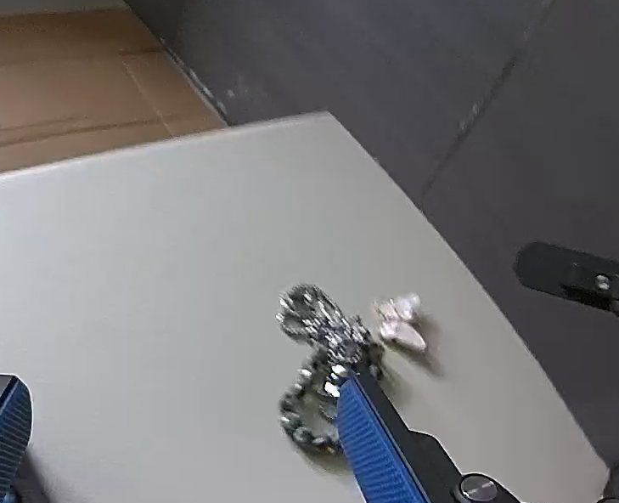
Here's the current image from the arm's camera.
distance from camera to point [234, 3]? 990 millimetres
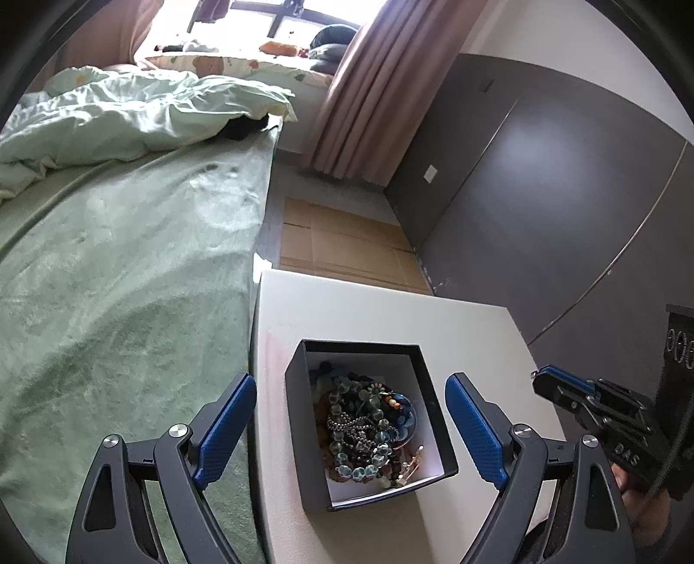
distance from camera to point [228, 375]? 203 millimetres
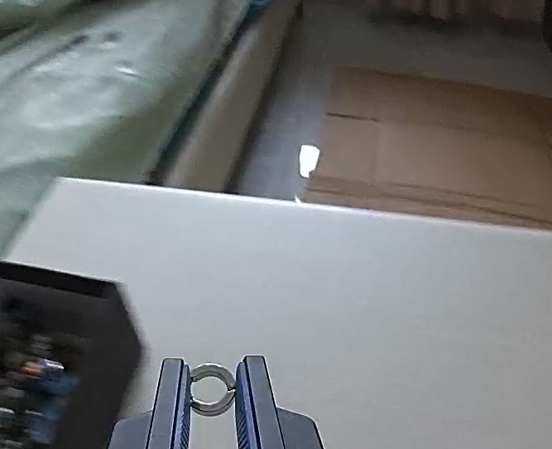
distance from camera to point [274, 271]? 298 millimetres
